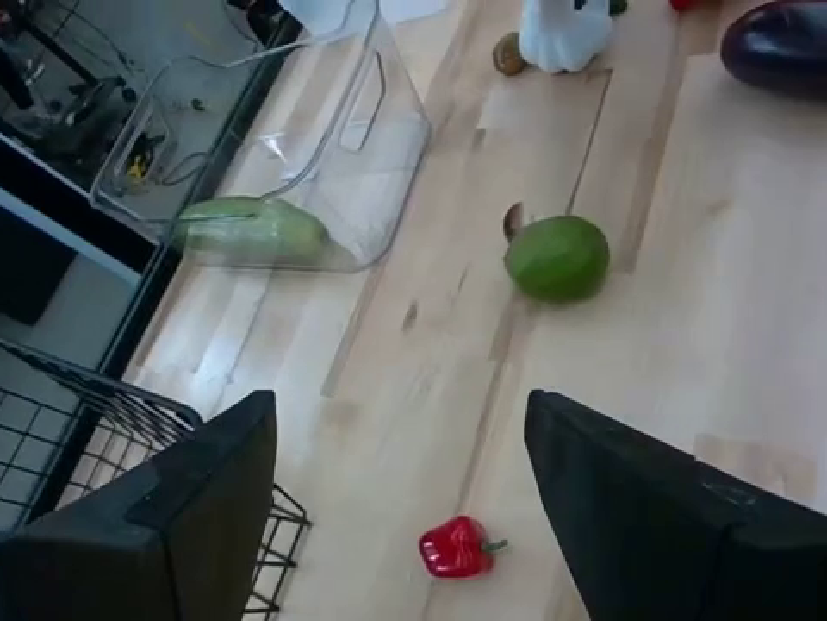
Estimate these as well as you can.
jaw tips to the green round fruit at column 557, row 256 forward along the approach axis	0.19 metres.
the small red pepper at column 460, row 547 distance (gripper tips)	0.19 metres.
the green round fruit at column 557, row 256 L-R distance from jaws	Right: 0.09 metres.
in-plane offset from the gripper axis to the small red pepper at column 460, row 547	Right: 0.04 metres; down: 0.14 metres.
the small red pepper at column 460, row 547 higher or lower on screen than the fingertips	Lower.
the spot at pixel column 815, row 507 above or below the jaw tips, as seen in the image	Below.
